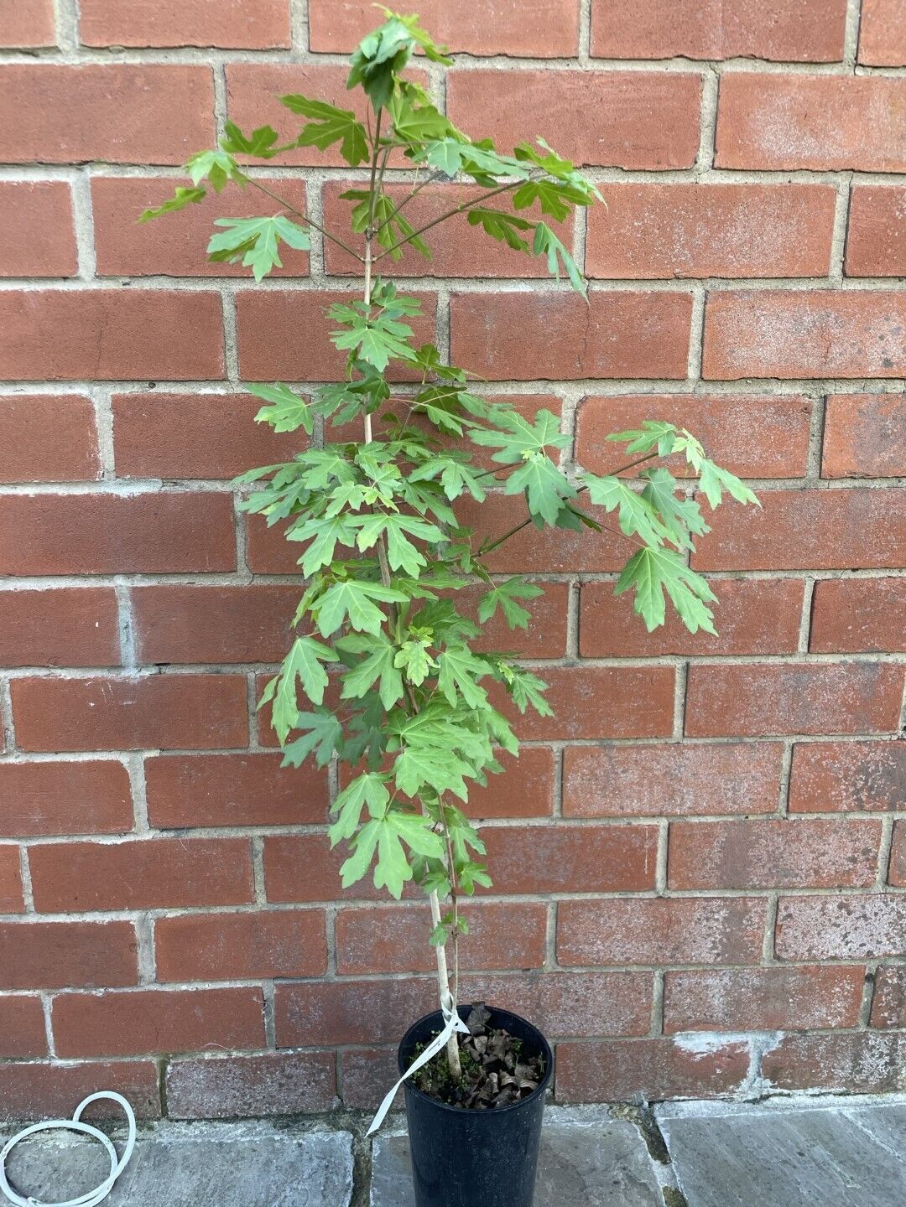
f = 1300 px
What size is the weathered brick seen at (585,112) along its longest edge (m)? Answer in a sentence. Measured end to end, the weathered brick seen at (585,112) is approximately 0.236 m.
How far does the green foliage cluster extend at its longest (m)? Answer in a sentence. Lengthwise, the green foliage cluster comes in at around 0.763 m.
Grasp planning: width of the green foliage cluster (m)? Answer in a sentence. Measured across, the green foliage cluster comes to 0.406 m.
